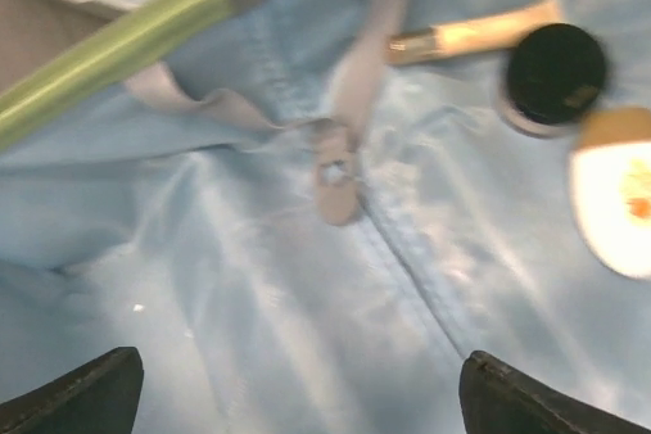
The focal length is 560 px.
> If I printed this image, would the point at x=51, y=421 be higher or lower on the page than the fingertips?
In the image, the point at x=51, y=421 appears lower than the fingertips.
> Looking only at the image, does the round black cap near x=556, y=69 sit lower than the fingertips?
No.
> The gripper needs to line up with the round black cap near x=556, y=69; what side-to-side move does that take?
With respect to the gripper tips, the lateral displacement of the round black cap near x=556, y=69 is 15.1 cm right.
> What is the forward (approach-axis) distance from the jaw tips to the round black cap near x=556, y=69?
The gripper's remaining advance to be level with the round black cap near x=556, y=69 is 22.7 cm.
